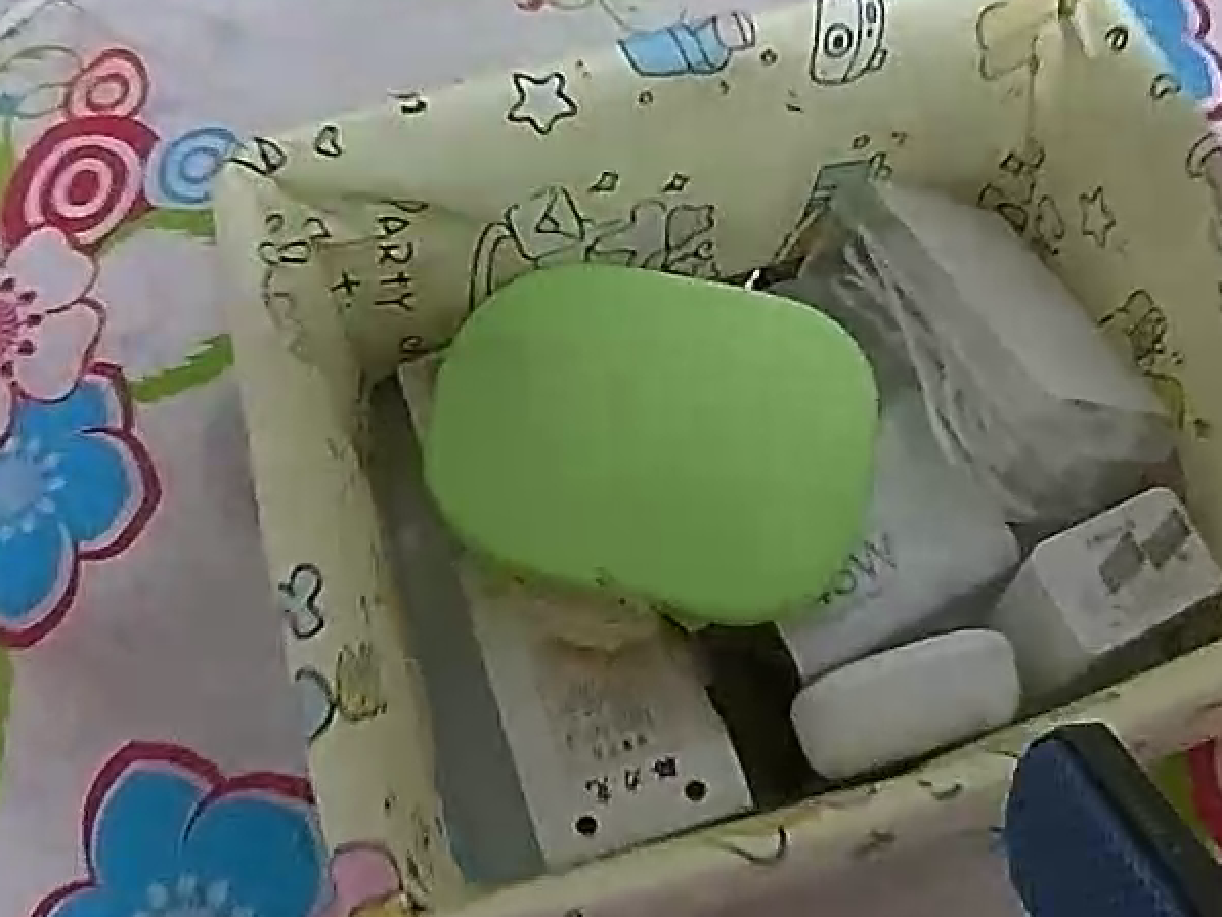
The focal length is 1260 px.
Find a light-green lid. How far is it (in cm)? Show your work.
Location: (641, 437)
Endpoints: (434, 391), (868, 487)
Apparent size = √((868 − 434)² + (487 − 391)²) = 444 px
Actual size ≈ 9.3 cm
Distance from the camera = focal length × actual size / apparent size = 1260 × 9.3 / 444 = 26.4 cm
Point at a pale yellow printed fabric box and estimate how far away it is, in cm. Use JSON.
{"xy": [686, 150], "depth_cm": 26.7}
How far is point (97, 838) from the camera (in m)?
0.274
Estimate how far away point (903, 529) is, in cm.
25.9
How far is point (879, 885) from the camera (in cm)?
25.5
